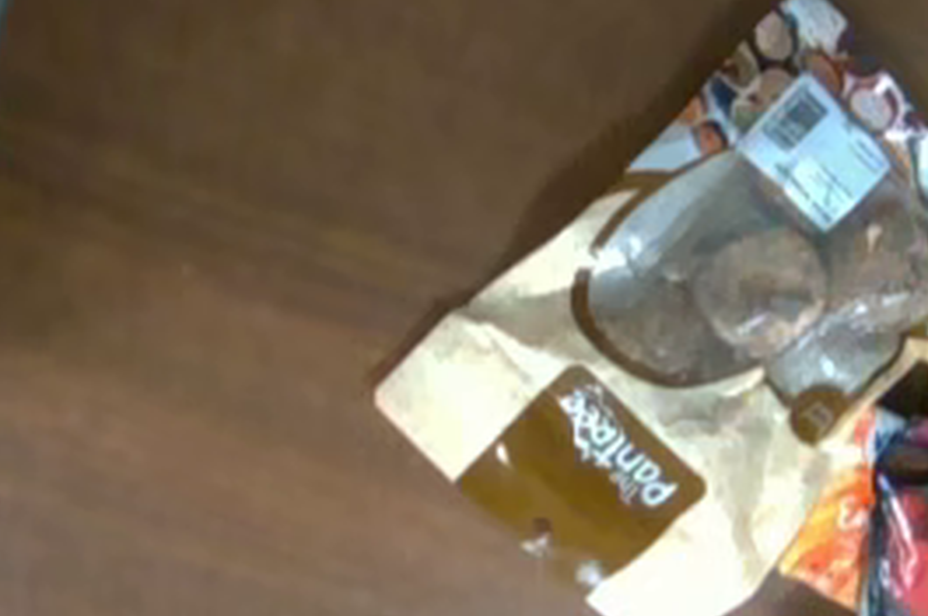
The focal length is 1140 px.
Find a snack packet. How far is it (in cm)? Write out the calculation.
Position in the image: (625, 400)
Edges: (601, 201), (850, 466)
Span in the image = √((850 - 601)² + (466 - 201)²) = 364 px
Physical span ≈ 14.0 cm
Distance = focal length × physical span / span in the image = 1140 × 14.0 / 364 = 43.8 cm
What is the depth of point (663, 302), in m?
0.42
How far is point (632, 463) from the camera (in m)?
0.42
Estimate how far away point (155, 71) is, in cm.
40.4
